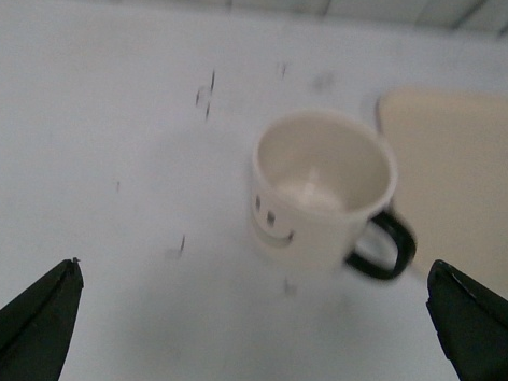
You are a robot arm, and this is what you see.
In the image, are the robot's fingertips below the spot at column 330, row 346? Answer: no
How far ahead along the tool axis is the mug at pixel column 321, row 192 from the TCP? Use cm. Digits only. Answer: 22.7
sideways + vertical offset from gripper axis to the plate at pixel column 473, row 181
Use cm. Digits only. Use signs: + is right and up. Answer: 22.6, -13.1
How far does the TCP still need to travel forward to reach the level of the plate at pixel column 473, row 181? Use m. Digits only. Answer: 0.242
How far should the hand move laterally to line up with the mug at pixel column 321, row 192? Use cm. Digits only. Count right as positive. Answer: 8.8
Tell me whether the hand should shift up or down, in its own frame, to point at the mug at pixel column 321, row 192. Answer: down
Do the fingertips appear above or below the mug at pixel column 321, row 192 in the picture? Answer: below
